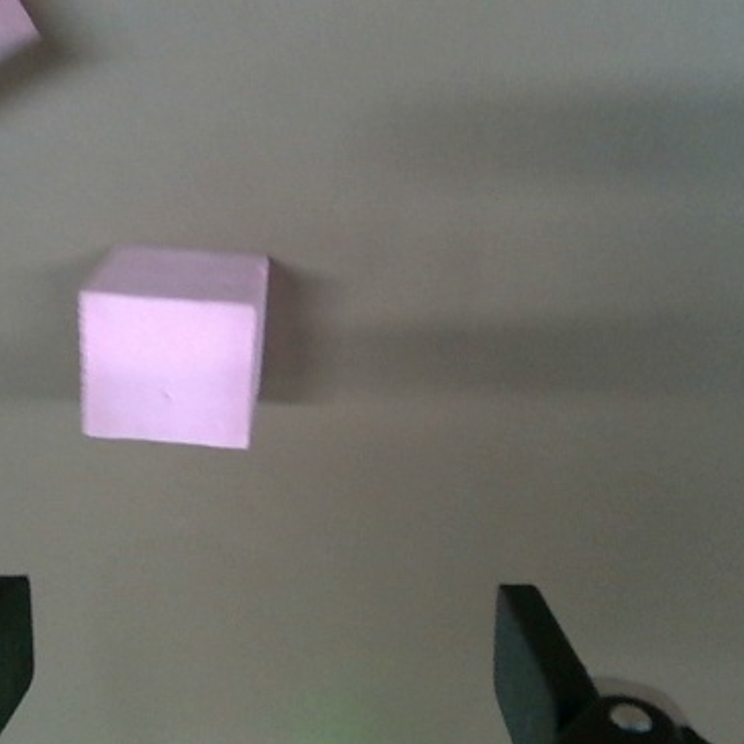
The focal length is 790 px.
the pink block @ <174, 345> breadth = 0.066m.
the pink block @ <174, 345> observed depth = 0.284m.
